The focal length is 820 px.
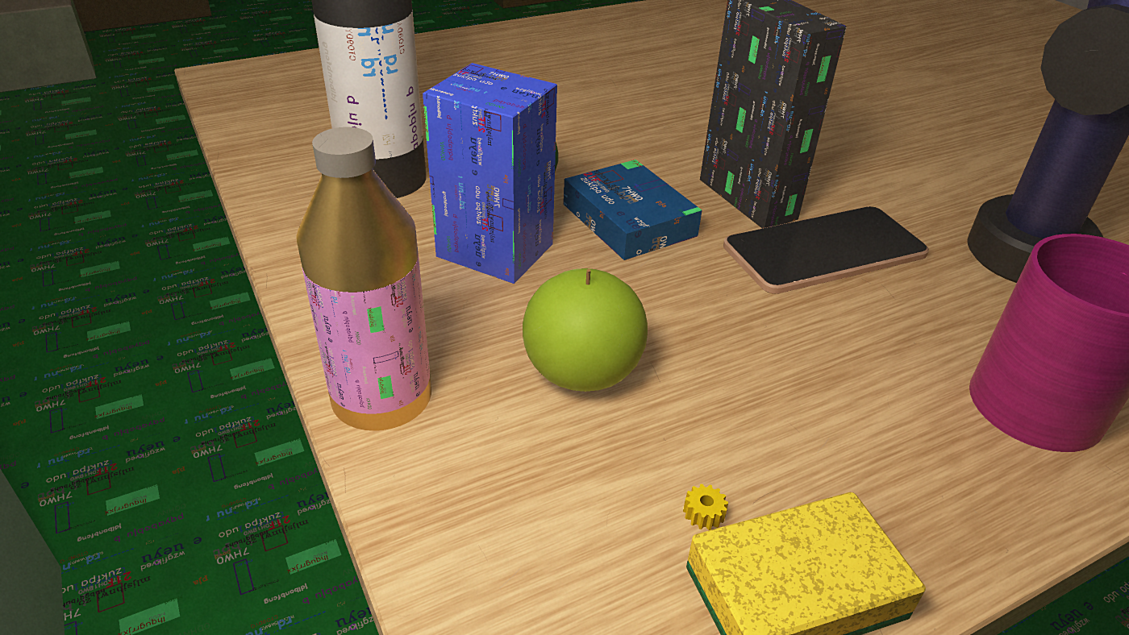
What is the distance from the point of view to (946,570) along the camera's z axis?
17.36 inches

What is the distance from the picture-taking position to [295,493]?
1381mm

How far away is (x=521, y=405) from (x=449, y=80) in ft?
0.772

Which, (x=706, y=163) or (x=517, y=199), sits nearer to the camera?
(x=517, y=199)

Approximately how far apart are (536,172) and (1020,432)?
363 mm

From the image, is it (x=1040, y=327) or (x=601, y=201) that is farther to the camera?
(x=601, y=201)

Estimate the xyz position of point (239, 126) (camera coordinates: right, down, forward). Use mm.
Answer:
(-321, -189, 811)

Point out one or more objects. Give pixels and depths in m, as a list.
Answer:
- box (492,168): 0.571 m

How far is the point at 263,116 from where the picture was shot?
32.65 inches

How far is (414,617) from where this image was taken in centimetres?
40.9

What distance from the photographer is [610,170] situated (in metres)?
0.712

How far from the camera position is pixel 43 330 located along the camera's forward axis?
66.10 inches

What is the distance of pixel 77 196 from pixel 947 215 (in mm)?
2086

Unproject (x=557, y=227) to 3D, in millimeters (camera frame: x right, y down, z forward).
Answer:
(-6, -75, 688)

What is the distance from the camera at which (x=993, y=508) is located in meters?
0.474

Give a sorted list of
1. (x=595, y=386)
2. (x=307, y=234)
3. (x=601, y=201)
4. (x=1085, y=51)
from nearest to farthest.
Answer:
1. (x=307, y=234)
2. (x=595, y=386)
3. (x=1085, y=51)
4. (x=601, y=201)

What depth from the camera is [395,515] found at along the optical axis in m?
0.457

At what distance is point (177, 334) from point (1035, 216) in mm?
1568
